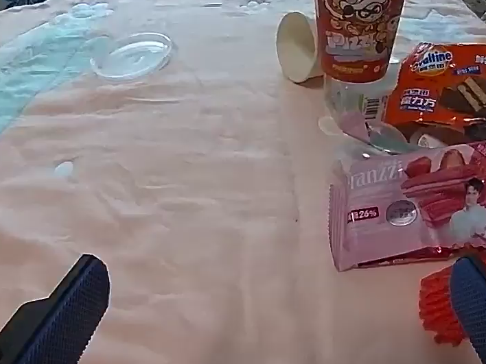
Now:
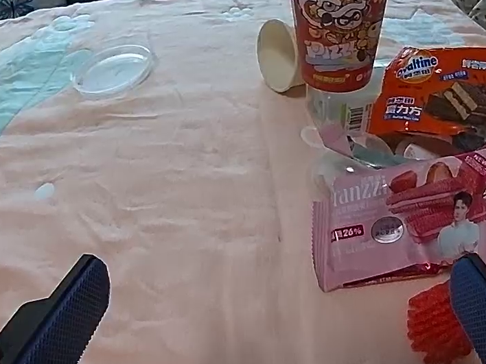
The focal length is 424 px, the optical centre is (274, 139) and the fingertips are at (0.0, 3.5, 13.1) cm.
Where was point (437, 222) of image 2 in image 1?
[449, 207]
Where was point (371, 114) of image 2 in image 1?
[386, 105]
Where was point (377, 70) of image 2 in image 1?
[393, 65]
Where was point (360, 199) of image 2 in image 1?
[377, 182]
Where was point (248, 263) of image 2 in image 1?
[267, 242]
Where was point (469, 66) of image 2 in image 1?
[482, 62]
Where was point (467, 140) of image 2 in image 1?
[479, 132]
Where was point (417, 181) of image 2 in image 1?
[431, 166]
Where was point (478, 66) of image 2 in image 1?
out of view
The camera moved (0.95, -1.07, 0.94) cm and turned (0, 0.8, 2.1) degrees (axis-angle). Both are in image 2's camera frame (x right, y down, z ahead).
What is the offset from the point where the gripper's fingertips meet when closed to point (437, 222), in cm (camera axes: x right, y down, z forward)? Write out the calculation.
Match in image 1: (449, 207)
Lens distortion: large, but it has little effect on this depth
Without the rotation = (449, 207) rotated by (0, -0.8, -2.1) degrees = (444, 200)
Parallax in y = 200 - 222 = -22 px
Pixels from centre = 200 - 139 = 61 px
Depth = (focal length * move down - pixels from centre * move ahead) / parallax = (424 * (-1.07) - 61 * 0.94) / (-22) = (-453.68 - 57.34) / (-22) = -511.02 / (-22) = 23.2 cm
Right of the camera ~ 9.5 cm
Down from the camera ~ 4.9 cm
Offset = (right, down, depth) - fingertips = (9.5, 4.9, 23.2) - (0.0, 3.5, 13.1) = (9.5, 1.4, 10.1) cm
Is that point where the fingertips would close? no
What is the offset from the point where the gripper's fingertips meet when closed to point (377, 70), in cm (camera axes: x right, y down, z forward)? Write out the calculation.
Match in image 1: (393, 65)
Lens distortion: small
Without the rotation = (393, 65) rotated by (0, -0.8, -2.1) degrees = (384, 61)
Parallax in y = 61 - 70 = -9 px, too small to triangulate
Estimated depth ~ 36.0 cm
Right of the camera ~ 9.0 cm
Down from the camera ~ -6.1 cm
Offset = (right, down, depth) - fingertips = (9.0, -6.1, 36.0) - (0.0, 3.5, 13.1) = (9.0, -9.6, 22.9) cm
Is that point where the fingertips would close? no
